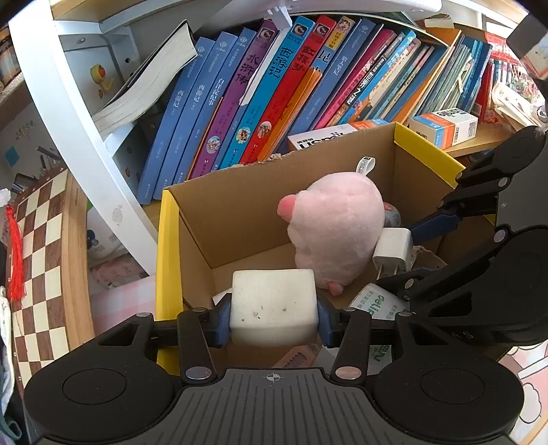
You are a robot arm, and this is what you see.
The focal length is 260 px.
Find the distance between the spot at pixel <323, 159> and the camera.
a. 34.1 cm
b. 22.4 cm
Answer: b
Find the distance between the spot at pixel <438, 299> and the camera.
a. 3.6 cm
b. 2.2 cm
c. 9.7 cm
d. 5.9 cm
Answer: c
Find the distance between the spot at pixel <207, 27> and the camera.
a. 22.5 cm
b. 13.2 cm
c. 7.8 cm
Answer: a
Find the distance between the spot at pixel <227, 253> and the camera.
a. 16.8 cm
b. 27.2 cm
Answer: b
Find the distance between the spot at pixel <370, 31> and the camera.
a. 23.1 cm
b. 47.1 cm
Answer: a
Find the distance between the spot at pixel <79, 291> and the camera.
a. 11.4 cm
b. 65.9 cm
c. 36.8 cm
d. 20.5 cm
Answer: d
